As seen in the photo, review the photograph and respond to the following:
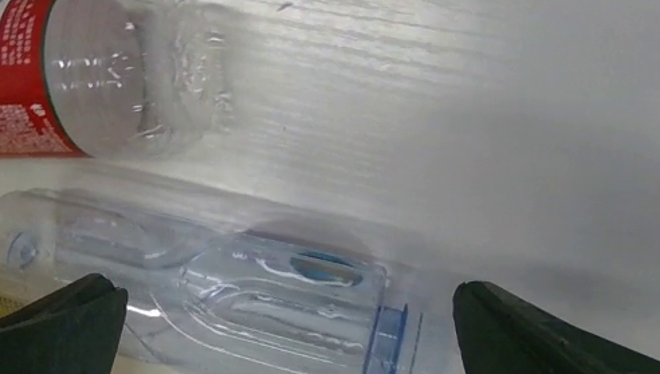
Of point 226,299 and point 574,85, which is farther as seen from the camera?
point 226,299

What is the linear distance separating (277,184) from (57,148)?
0.084m

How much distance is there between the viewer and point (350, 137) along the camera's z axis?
0.748 feet

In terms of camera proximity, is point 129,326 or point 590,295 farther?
point 129,326

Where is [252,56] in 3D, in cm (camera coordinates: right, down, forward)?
(-3.1, -5.1, 23.0)

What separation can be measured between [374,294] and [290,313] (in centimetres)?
3.7

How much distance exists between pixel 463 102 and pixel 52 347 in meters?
0.165

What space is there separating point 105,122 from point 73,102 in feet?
0.041

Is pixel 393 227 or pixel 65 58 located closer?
pixel 65 58

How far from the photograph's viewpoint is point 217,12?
22.9 cm

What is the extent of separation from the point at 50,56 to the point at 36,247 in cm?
11.9

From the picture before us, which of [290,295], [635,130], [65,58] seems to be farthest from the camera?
[290,295]

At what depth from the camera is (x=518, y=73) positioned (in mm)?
214

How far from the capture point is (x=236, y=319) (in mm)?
248

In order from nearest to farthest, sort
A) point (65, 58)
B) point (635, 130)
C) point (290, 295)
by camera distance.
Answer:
1. point (65, 58)
2. point (635, 130)
3. point (290, 295)

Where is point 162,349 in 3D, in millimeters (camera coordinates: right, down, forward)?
(-76, 74, 257)

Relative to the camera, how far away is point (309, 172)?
0.764ft

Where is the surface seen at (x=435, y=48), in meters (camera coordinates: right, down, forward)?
(0.038, -0.051, 0.218)

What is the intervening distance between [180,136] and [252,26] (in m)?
0.054

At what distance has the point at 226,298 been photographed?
0.247 m

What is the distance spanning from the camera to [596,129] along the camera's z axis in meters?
0.213

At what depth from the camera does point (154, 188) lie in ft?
0.806

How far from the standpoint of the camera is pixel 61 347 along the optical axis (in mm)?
107
